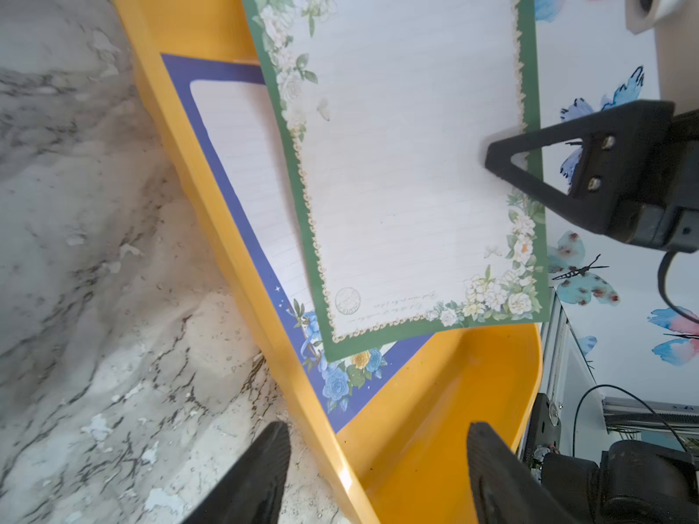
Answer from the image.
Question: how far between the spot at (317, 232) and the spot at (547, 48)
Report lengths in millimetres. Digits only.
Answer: 409

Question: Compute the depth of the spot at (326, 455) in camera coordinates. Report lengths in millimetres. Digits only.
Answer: 128

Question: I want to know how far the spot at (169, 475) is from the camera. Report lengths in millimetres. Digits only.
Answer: 152

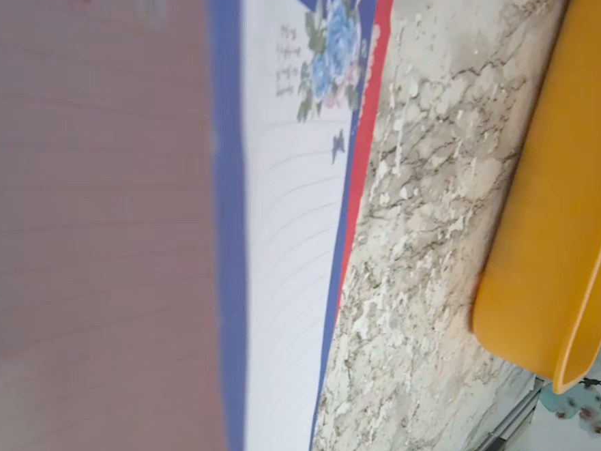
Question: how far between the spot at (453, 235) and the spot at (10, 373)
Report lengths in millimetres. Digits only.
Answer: 282

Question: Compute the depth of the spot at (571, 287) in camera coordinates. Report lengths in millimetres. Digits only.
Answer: 337

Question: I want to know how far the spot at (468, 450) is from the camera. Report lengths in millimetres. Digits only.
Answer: 516

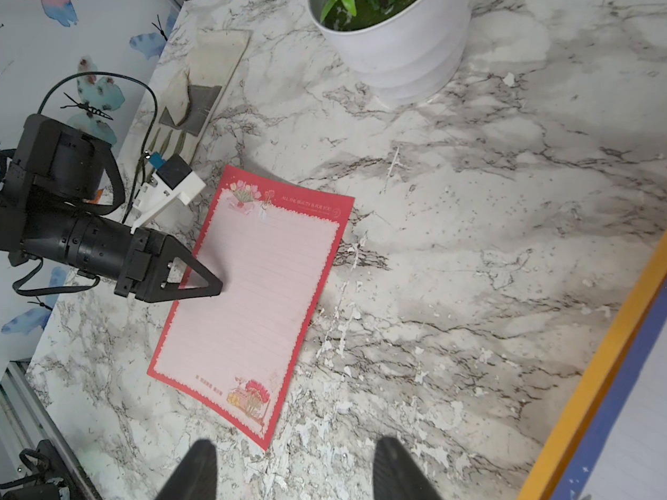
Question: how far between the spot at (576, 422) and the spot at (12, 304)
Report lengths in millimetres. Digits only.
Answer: 784

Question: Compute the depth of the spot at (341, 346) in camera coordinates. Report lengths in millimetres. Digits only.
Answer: 330

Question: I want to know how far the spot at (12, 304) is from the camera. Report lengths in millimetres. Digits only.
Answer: 559

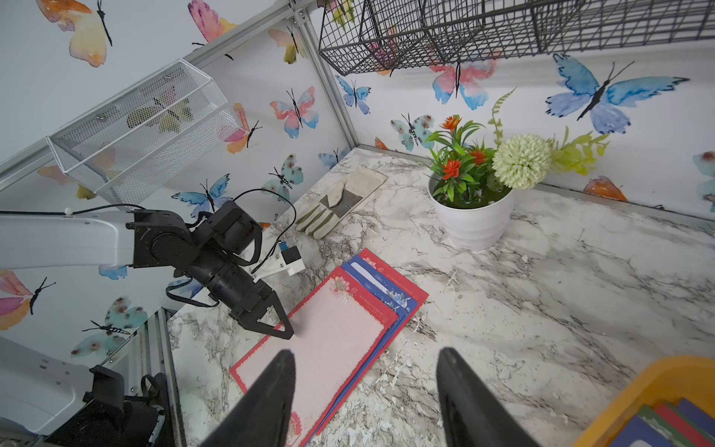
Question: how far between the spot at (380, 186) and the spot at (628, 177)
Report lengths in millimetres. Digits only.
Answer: 446

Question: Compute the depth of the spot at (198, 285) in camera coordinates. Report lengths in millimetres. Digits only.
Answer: 709

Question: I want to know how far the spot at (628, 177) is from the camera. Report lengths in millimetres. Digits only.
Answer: 385

